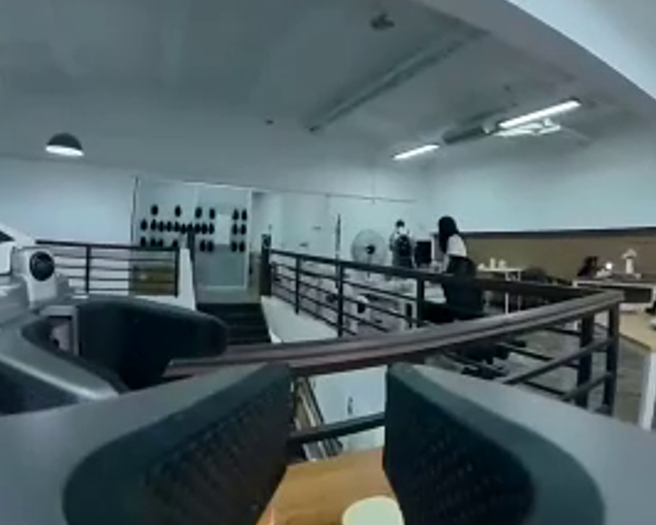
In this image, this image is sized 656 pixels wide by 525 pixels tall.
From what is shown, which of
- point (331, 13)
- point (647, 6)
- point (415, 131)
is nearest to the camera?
point (647, 6)

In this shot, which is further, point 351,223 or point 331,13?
point 351,223

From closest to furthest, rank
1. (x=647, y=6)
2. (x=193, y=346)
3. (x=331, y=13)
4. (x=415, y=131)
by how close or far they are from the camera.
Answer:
(x=193, y=346) → (x=647, y=6) → (x=331, y=13) → (x=415, y=131)

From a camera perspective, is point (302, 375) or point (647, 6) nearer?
point (302, 375)

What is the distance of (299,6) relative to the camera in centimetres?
293.0

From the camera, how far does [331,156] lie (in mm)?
6450

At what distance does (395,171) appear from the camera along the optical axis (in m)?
6.436

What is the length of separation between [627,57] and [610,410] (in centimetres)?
193.6

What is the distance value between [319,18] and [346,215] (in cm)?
361.5

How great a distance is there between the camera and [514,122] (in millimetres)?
4409

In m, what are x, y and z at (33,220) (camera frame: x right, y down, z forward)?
(-4.683, -0.485, 5.074)

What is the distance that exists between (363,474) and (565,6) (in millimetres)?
1962

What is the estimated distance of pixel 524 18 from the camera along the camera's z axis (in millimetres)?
1169

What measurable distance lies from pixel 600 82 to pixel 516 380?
1.677 meters

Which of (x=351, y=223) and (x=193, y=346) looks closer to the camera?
(x=193, y=346)

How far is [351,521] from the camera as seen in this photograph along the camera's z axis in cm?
52.6

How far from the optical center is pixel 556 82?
3974 millimetres

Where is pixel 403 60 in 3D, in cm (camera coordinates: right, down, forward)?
(88.3, -235.1, 387.7)

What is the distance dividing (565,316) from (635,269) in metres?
4.419

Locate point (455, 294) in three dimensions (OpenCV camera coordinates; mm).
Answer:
(1006, 274, 2903)

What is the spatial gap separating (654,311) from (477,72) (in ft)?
11.194

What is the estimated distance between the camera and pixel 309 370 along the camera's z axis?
88.7 centimetres

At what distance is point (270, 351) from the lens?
86.0cm
